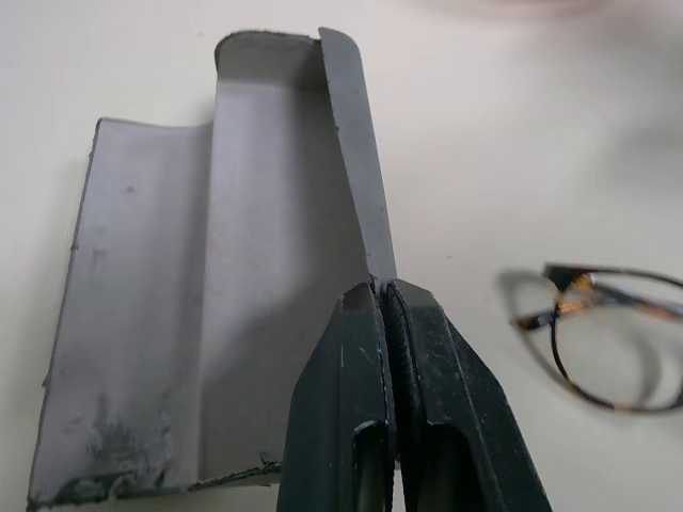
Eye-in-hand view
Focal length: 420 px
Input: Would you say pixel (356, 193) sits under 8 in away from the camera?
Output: yes
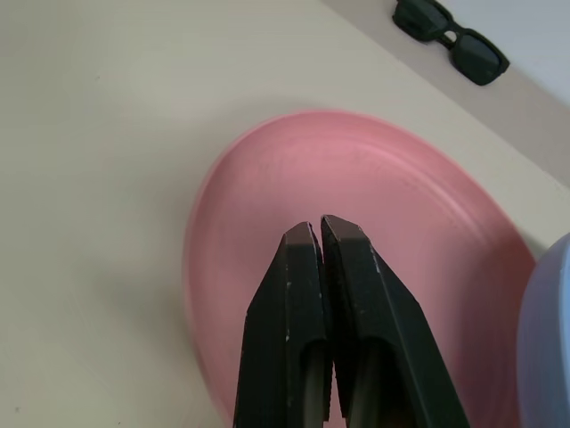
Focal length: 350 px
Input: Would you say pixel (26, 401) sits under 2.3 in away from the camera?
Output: no
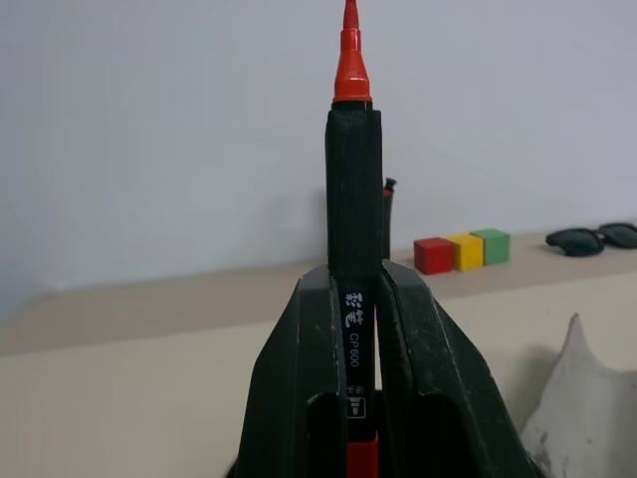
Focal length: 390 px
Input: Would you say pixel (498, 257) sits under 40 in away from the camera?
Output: yes
